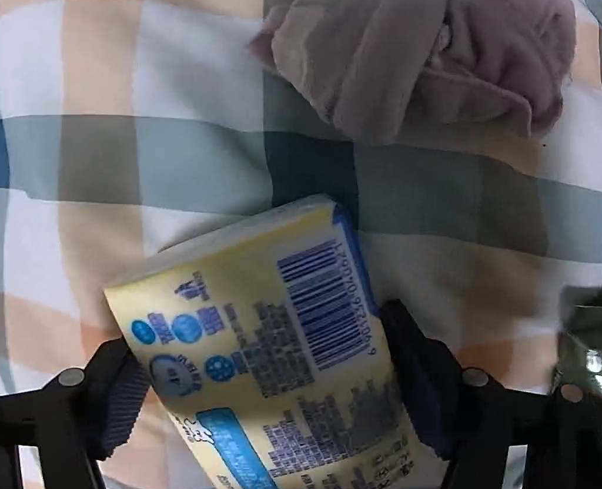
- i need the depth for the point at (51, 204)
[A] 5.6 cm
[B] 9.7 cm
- [B] 9.7 cm
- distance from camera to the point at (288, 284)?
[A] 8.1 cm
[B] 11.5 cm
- [A] 8.1 cm
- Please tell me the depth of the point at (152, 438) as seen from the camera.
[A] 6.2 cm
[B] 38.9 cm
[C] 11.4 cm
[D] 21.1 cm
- [C] 11.4 cm
